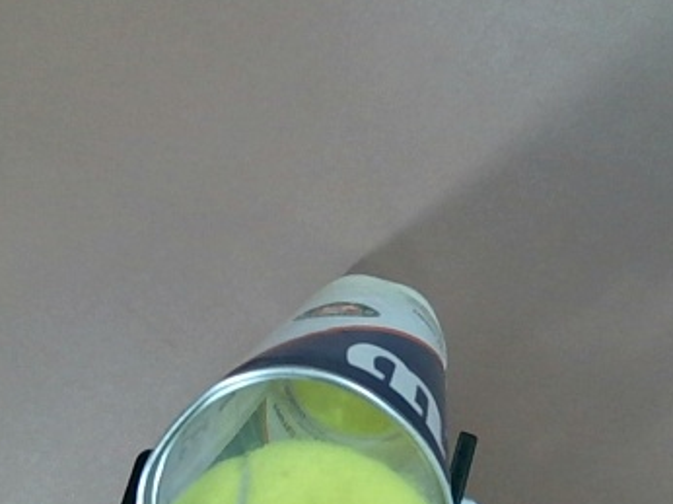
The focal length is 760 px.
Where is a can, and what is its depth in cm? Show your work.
Position in the image: (349, 374)
Opposite edges: (178, 417), (445, 413)
Span in pixels = √((445 − 178)² + (417 − 413)²) = 267 px
Physical span ≈ 7.3 cm
Depth = focal length × physical span ÷ span in pixels = 760 × 7.3 ÷ 267 = 20.8 cm
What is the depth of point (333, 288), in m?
0.329
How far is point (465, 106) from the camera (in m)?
0.357
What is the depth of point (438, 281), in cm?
37.4
